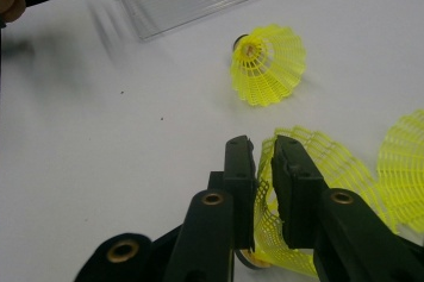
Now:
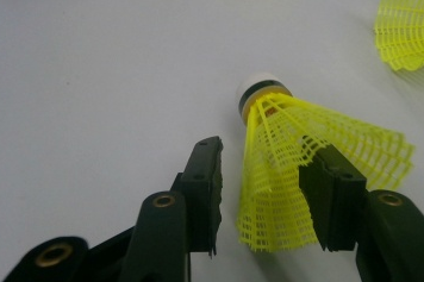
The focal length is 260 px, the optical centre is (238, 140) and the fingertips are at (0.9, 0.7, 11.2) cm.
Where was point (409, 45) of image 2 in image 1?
[412, 190]
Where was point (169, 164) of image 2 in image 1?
out of view
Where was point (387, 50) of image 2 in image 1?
[391, 194]
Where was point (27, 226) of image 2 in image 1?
out of view
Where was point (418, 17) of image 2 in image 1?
[418, 162]
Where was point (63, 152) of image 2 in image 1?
out of view
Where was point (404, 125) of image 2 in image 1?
out of view
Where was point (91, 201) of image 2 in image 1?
out of view
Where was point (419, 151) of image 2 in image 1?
out of view
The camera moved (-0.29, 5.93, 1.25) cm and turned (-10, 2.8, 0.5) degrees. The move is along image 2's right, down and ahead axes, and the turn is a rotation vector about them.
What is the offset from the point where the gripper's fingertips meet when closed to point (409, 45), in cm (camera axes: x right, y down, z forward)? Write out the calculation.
In image 1: (412, 190)
Lens distortion: small
Corrected for the turn = (412, 190) rotated by (10, -2.8, -0.5) degrees = (392, 142)
Parallax in y = 142 - 45 = 97 px
Pixels from centre = 142 - 140 = 2 px
Depth = (focal length * move down - pixels from centre * move ahead) / parallax = (260 * 5.93 - 2 * 1.25) / 97 = (1541.8 - 2.5) / 97 = 1539.3 / 97 = 15.9 cm
Right of the camera = (x - centre x) * depth / focal length = (409 - 238) * 15.9 / 260 = 10.5 cm
Down from the camera = (y - centre y) * depth / focal length = (45 - 140) * 15.9 / 260 = -5.8 cm
From the fingertips = (right, down, depth) - fingertips = (10.5, -5.8, 15.9) - (0.9, 0.7, 11.2) = (9.6, -6.5, 4.7) cm
Between the fingers? no
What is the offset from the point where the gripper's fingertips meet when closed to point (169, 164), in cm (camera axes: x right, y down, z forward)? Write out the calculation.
In image 1: out of view, so can't triangulate
Depth: about 13.3 cm
Right of the camera = (x - centre x) * depth / focal length = (169 - 238) * 13.3 / 260 = -3.5 cm
Down from the camera = (y - centre y) * depth / focal length = (164 - 140) * 13.3 / 260 = 1.2 cm
From the fingertips = (right, down, depth) - fingertips = (-3.5, 1.2, 13.3) - (0.9, 0.7, 11.2) = (-4.4, 0.5, 2.1) cm
Between the fingers? no
